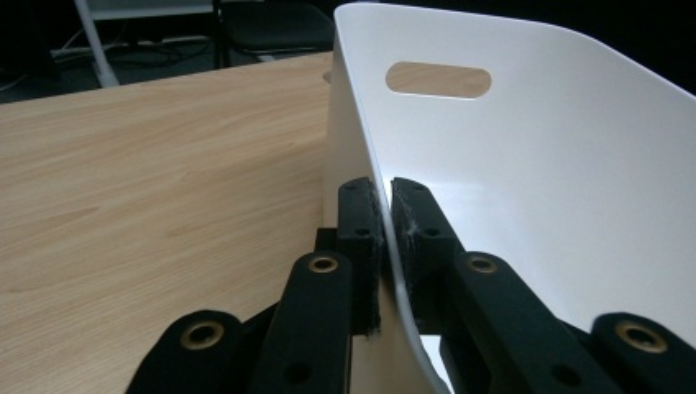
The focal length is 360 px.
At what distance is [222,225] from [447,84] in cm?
39.2

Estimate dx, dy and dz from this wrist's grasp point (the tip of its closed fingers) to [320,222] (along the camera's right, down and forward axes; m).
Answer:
(-0.031, 0.013, 0.174)

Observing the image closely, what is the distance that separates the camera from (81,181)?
290mm

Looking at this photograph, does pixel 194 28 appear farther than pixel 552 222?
Yes

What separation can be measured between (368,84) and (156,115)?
0.789 feet

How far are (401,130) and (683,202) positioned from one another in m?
0.181

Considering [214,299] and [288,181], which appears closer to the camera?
[214,299]

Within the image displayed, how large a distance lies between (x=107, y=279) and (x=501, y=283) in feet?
0.811

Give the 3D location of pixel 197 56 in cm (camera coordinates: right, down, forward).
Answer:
(-77.7, -73.0, 183.5)

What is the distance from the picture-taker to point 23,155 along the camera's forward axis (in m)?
0.305

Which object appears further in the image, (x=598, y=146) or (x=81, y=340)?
(x=598, y=146)

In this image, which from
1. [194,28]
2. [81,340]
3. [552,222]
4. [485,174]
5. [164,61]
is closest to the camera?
[81,340]

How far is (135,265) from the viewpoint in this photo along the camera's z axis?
238mm

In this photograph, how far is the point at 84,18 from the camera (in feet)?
4.641

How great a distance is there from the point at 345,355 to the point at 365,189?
2.23 inches

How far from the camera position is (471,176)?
1.043ft

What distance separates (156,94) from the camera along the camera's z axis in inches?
15.96

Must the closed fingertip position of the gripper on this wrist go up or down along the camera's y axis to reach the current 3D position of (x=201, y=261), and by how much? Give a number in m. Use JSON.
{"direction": "down", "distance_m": 0.037}

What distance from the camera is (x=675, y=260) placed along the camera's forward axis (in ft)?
0.633

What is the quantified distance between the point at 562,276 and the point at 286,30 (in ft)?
3.497

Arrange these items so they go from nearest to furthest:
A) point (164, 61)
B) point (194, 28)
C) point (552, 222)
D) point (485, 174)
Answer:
point (552, 222) → point (485, 174) → point (164, 61) → point (194, 28)

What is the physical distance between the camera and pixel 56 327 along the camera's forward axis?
0.202 meters

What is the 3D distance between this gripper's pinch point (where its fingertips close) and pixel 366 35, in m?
0.181

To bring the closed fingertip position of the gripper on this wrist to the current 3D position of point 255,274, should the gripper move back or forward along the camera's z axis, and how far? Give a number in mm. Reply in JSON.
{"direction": "forward", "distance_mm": 130}

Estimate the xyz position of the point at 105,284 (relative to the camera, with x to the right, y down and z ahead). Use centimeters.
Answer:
(-15.4, 5.5, 22.5)

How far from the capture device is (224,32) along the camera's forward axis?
3.382 ft

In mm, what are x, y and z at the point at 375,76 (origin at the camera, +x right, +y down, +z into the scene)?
(20, -90, 264)
